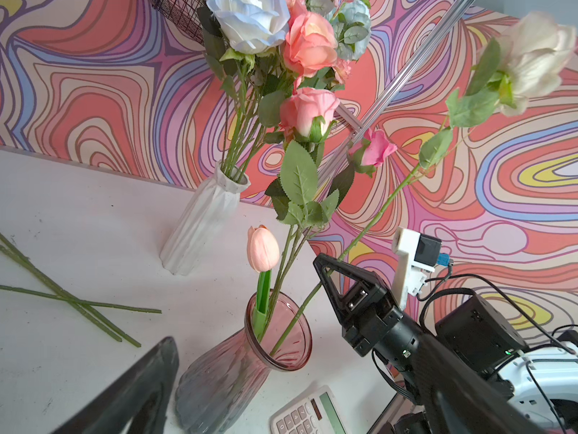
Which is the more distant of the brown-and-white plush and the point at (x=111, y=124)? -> Not in view
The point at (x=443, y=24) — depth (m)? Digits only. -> 0.795
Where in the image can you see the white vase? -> (x=202, y=221)
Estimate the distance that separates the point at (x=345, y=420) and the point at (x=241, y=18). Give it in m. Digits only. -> 0.627
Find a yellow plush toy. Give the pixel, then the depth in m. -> Not in view
